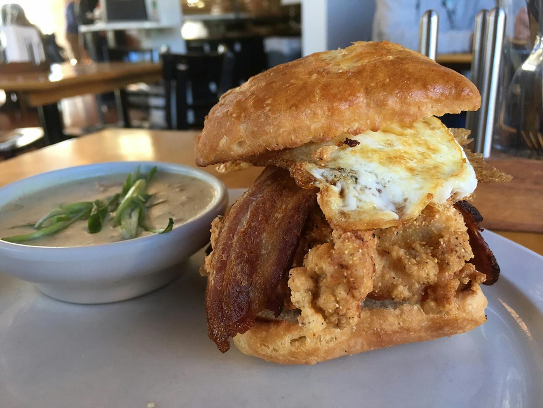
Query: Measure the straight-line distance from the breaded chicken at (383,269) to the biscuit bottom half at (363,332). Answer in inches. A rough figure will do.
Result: 1 inch.
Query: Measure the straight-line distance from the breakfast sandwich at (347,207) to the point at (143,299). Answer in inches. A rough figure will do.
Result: 5 inches.
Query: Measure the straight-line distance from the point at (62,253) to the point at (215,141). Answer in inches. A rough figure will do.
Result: 3 inches.
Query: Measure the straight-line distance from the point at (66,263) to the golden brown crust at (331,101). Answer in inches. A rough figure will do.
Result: 5 inches.
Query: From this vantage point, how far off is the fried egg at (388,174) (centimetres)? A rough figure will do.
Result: 22 centimetres.
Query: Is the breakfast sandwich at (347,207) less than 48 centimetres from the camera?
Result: Yes.
